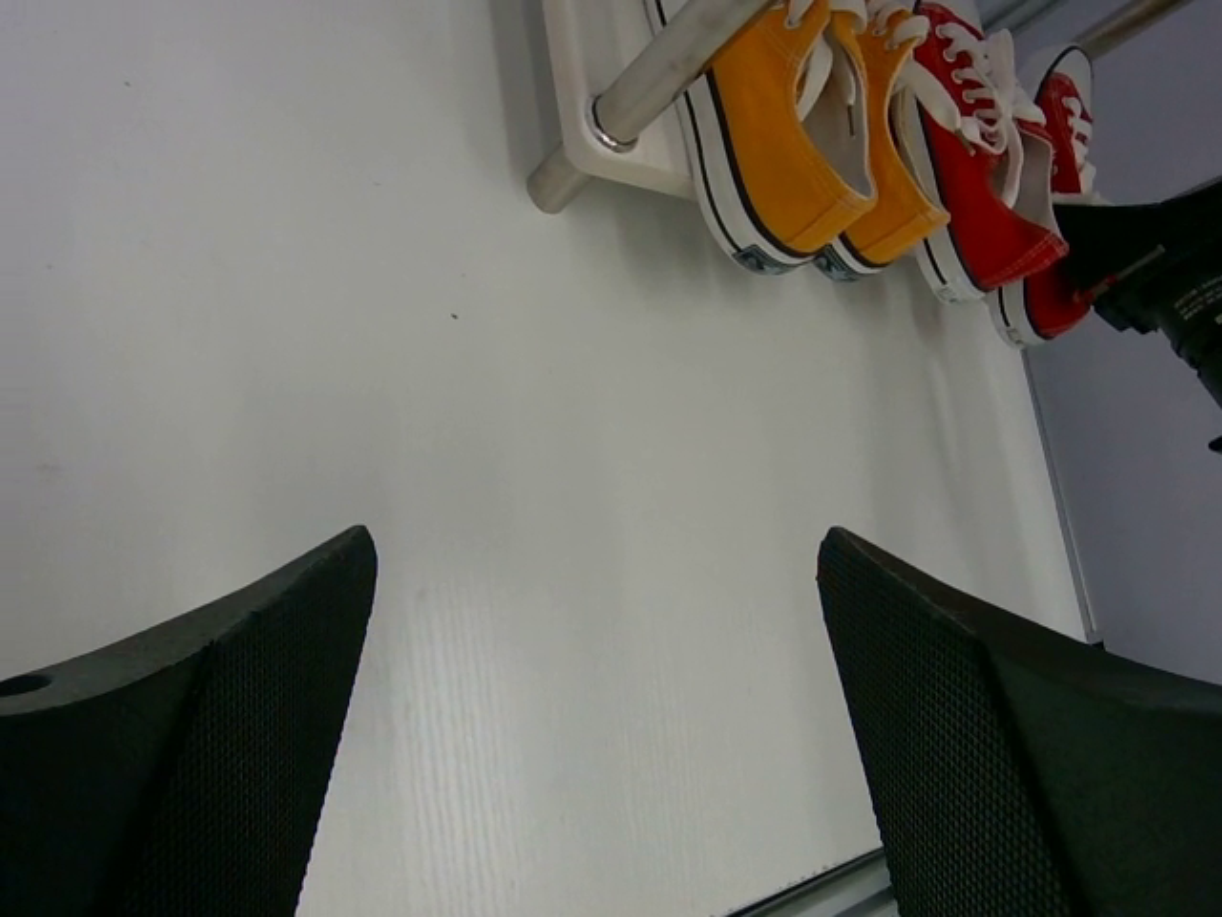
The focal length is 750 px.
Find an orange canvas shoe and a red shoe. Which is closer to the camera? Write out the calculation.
Orange canvas shoe: at (778, 157), depth ≈ 33.7 cm
Red shoe: at (951, 167), depth ≈ 46.9 cm
Depths: 33.7 < 46.9
Closer: orange canvas shoe
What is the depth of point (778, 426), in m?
0.463
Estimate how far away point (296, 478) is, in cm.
29.3
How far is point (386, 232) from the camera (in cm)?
34.1
